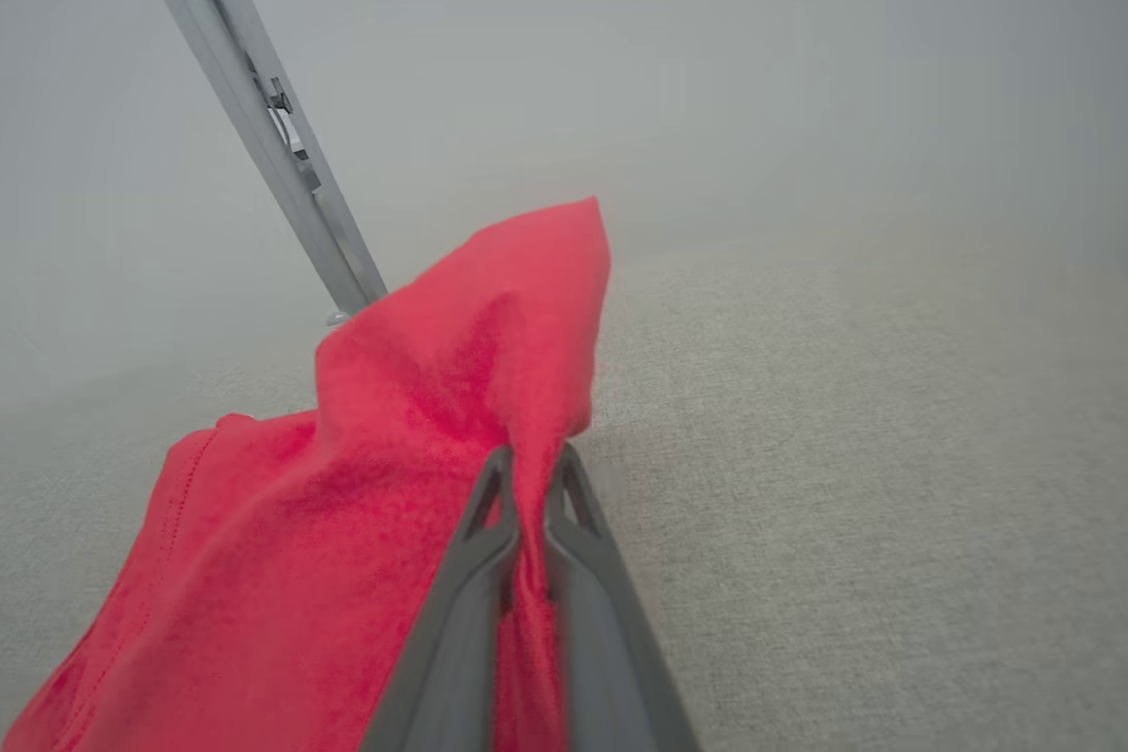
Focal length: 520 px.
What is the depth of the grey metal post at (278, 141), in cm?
57.7
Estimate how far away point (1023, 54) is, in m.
0.449
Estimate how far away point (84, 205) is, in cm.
59.0
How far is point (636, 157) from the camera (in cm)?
54.2
